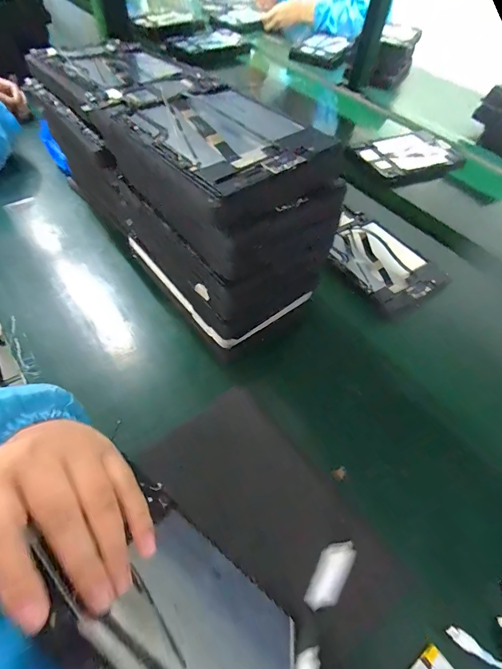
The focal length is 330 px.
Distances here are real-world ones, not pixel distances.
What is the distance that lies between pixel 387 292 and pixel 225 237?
0.325m

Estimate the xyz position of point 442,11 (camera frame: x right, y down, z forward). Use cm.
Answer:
(71.9, -120.7, 131.7)

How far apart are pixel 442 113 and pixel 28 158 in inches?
71.23

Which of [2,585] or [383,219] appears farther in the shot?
[383,219]

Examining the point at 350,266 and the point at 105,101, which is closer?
the point at 105,101

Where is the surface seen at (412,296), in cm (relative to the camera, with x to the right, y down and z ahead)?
(24.8, -5.6, 51.7)

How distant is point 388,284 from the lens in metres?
0.534

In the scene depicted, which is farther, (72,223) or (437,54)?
(437,54)

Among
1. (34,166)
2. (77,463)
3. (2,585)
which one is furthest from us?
(34,166)

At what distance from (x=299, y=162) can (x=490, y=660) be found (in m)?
0.448

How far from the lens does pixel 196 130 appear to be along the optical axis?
335 millimetres

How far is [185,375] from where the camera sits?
46.7 centimetres

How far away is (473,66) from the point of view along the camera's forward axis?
58.65 inches

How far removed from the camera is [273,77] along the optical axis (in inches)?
53.80

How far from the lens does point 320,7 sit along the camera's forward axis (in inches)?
45.78

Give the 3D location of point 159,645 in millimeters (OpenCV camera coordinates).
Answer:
(-47, 161, 163)

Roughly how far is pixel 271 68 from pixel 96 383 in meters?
1.430

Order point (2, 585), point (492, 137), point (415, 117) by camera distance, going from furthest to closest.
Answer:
point (415, 117)
point (492, 137)
point (2, 585)

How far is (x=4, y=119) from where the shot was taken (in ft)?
2.349

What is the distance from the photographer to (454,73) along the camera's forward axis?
152.2 centimetres

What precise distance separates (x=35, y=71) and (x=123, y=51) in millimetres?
142

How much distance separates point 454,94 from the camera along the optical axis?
159.4 cm

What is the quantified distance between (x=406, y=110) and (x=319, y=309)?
1.663 metres
